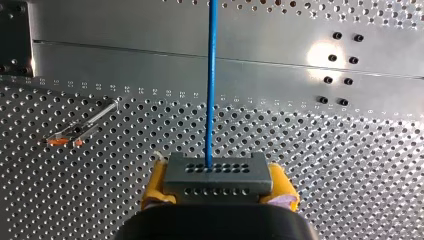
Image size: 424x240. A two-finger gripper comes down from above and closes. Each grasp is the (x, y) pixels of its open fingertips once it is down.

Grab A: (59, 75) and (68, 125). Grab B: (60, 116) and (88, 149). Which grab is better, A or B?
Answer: B

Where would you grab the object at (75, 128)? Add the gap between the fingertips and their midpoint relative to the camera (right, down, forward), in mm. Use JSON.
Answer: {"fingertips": [[38, 134], [111, 132]], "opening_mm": 75, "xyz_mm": [-144, 5, 315]}

